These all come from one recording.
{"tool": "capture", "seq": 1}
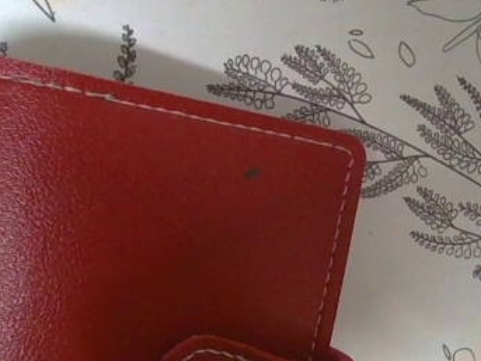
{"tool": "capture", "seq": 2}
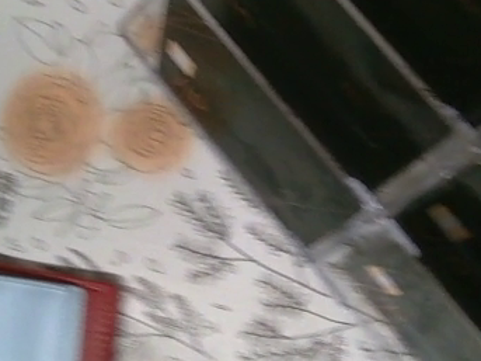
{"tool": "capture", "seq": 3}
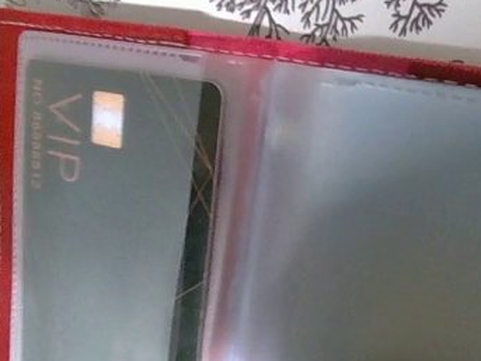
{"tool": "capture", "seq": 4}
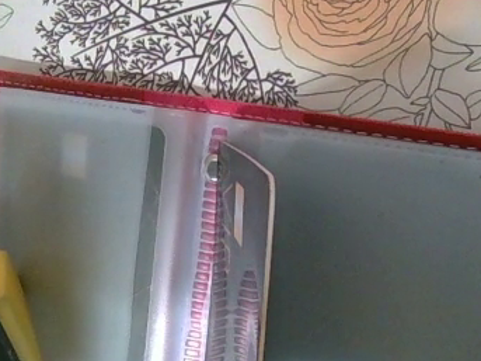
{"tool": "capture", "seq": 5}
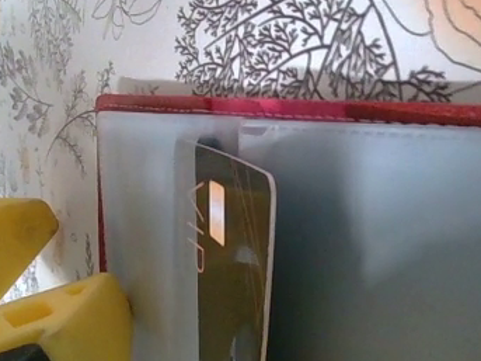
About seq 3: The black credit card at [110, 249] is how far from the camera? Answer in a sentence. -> The depth of the black credit card at [110, 249] is 12.4 centimetres.
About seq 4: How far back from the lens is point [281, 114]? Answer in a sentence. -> The estimated depth of point [281, 114] from the camera is 12.1 centimetres.
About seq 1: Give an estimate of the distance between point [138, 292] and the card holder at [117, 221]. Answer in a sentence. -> The 3D distance between point [138, 292] and the card holder at [117, 221] comes to 1.3 centimetres.
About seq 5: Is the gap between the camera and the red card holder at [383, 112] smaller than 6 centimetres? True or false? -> false
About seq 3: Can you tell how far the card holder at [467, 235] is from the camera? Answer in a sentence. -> The depth at the card holder at [467, 235] is 8.4 centimetres.
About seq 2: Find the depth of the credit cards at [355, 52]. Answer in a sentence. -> The camera is separated from the credit cards at [355, 52] by 13.2 centimetres.
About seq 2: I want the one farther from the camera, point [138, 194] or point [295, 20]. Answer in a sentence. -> Comparing point [138, 194] with point [295, 20], the object at greater depth is point [138, 194].
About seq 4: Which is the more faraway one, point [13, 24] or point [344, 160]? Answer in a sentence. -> Between point [13, 24] and point [344, 160], the greater distance from the camera belongs to point [13, 24].
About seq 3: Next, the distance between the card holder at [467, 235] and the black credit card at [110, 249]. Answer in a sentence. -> The black credit card at [110, 249] lies at a distance from the card holder at [467, 235] of about 7.7 centimetres.
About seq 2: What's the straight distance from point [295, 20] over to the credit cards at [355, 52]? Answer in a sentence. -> The credit cards at [355, 52] lie at a distance from point [295, 20] of about 1.9 centimetres.
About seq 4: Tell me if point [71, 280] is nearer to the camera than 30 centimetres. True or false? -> true
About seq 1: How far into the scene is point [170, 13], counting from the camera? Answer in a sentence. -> Measured from the camera, point [170, 13] is 10.8 centimetres away.
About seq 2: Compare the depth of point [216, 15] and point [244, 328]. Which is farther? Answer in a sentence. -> Comparing how far point [216, 15] and point [244, 328] are from the camera, the farther is point [244, 328].
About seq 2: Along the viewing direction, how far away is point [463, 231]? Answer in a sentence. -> The depth at point [463, 231] is 13.7 centimetres.
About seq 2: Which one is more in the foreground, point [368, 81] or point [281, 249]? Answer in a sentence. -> Measured from the camera, the closer of point [368, 81] and point [281, 249] is point [368, 81].
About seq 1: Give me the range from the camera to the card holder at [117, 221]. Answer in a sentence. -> Along the camera's viewing axis, the card holder at [117, 221] is 9.0 centimetres out.
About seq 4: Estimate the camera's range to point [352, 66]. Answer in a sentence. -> The depth of point [352, 66] is 11.5 centimetres.
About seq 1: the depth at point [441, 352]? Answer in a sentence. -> The camera sees point [441, 352] at a depth of 12.5 centimetres.
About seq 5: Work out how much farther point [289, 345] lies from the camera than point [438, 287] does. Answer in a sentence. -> Relative to point [438, 287], point [289, 345] is further back by 2.5 centimetres.
